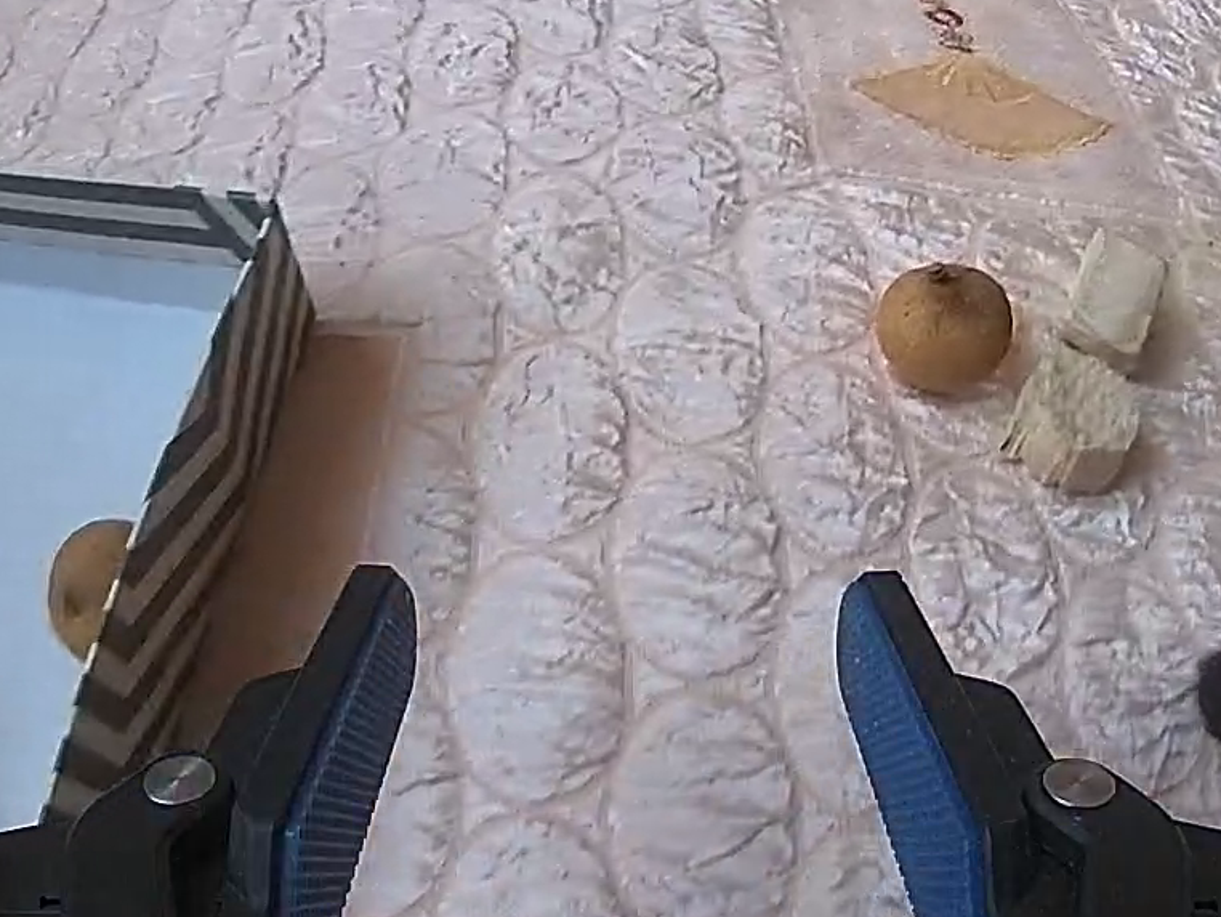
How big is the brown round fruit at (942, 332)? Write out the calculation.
Actual span ≈ 2.8 cm
Opposite edges: (942, 263), (942, 399)
Apparent span = 399 - 263 = 136 px
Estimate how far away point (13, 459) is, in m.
0.179
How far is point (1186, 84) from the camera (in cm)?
27.1
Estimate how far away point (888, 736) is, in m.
0.098
